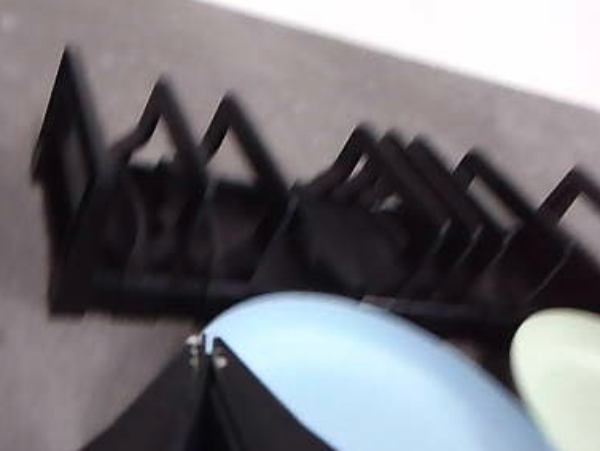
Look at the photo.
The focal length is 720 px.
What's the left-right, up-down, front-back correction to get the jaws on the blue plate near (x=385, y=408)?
Right by 89 mm, down by 146 mm, forward by 201 mm
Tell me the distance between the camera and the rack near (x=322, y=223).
Around 447 mm
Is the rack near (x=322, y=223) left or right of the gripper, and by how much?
Right by 71 mm
